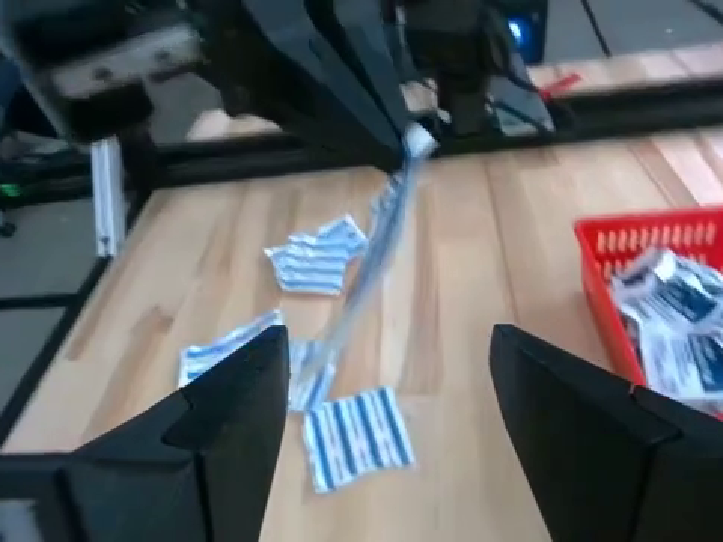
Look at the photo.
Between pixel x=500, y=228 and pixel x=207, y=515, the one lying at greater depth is pixel x=500, y=228.
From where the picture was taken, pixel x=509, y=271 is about 39.1 cm away.
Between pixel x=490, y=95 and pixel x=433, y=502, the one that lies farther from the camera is pixel x=490, y=95.
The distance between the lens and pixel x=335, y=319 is 38.1 cm.
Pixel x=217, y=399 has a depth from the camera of 7.1 cm.
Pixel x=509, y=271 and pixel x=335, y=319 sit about 14.3 cm from each other.
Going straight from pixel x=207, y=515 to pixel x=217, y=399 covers 1.6 cm.
